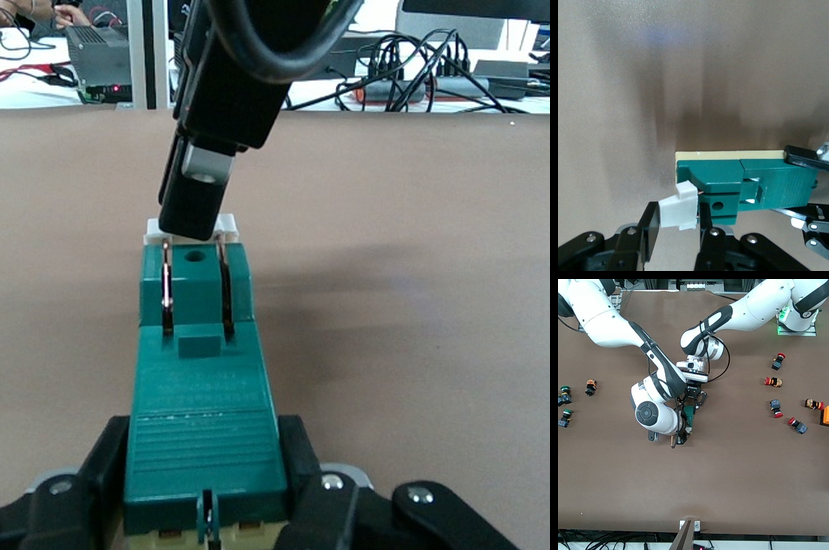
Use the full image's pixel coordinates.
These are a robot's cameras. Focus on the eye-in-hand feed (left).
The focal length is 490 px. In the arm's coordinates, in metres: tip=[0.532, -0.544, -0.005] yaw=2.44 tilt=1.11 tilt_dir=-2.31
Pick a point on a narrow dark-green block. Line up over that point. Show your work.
Narrow dark-green block: at (204, 384)
Going straight down, the gripper lands at: (207, 441)
Gap right in the picture: about -0.002 m
Gap up in the picture: about -0.001 m
Picture right, in the arm's axes = (cos(yaw), sin(yaw)) = (cos(2.44), sin(2.44)) = (-0.764, 0.645)
Picture up, in the arm's axes = (-sin(yaw), cos(yaw)) = (-0.645, -0.764)
Move = gap right * picture right + gap up * picture up = -0.002 * (-0.764, 0.645) + (-0.001) * (-0.645, -0.764) = (0.002, -0.001) m
New position = tip + move = (0.532, -0.544) + (0.002, -0.001) = (0.534, -0.545) m
Length of the move = sqrt(0.002^2 + (-0.001)^2) = 0.002 m
Lined up already (within 0.02 m)? 0.002 < 0.02, so yes
